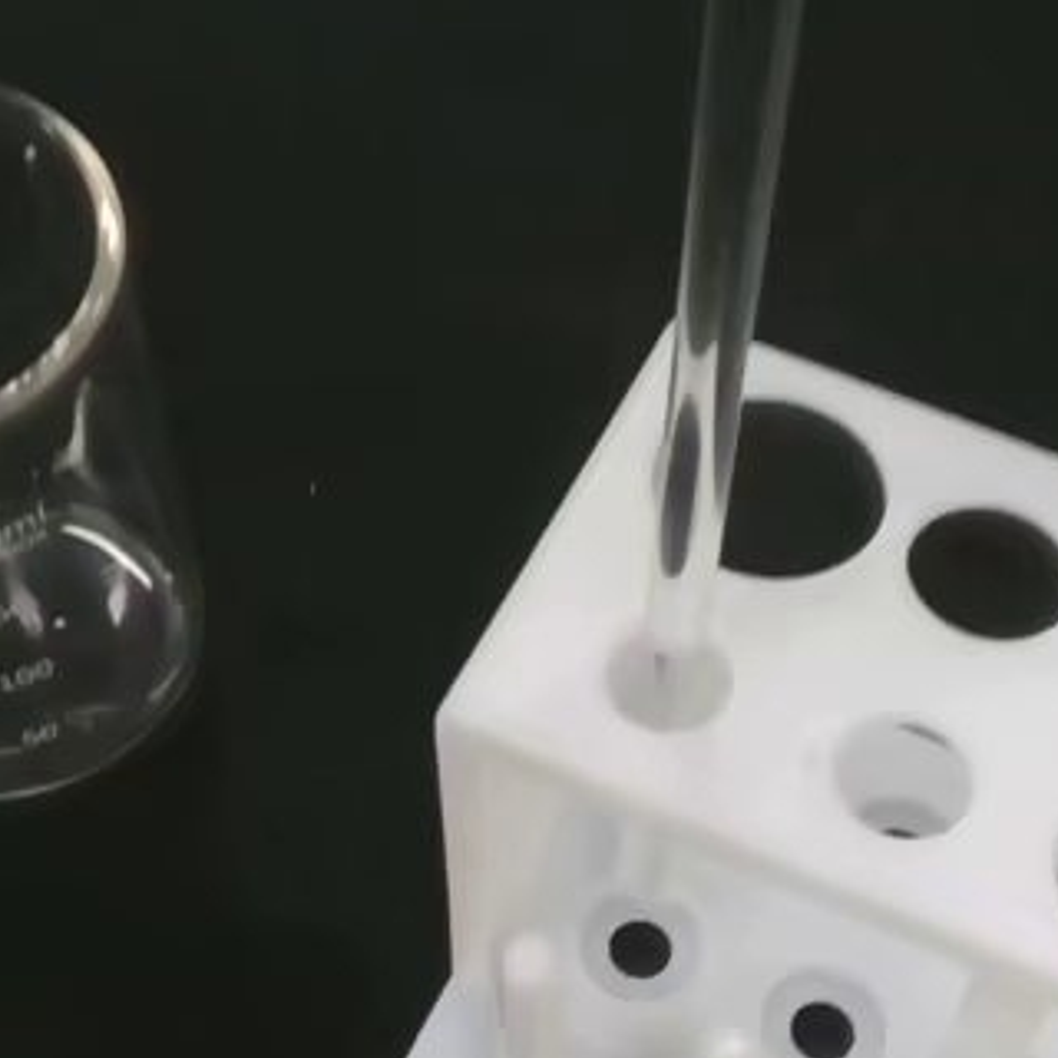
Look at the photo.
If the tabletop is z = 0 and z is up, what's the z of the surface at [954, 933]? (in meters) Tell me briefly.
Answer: Relative to the tabletop, the height of the surface at [954, 933] is 0.089 m.
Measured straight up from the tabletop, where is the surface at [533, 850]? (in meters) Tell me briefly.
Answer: Measured up from the tabletop, the surface at [533, 850] is at 0.060 m.
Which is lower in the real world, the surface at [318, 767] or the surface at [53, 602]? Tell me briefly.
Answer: The one that's lower is the surface at [318, 767].
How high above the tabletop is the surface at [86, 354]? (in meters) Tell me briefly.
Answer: Relative to the tabletop, the height of the surface at [86, 354] is 0.095 m.
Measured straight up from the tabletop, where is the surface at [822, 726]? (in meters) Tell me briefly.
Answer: The surface at [822, 726] is 0.089 m above the tabletop.
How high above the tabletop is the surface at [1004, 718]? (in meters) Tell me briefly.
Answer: Relative to the tabletop, the height of the surface at [1004, 718] is 0.089 m.
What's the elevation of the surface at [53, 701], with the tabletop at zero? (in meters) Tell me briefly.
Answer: The surface at [53, 701] is 0.026 m above the tabletop.
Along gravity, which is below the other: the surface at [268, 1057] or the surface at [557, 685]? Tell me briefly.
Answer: The one that's lower is the surface at [268, 1057].
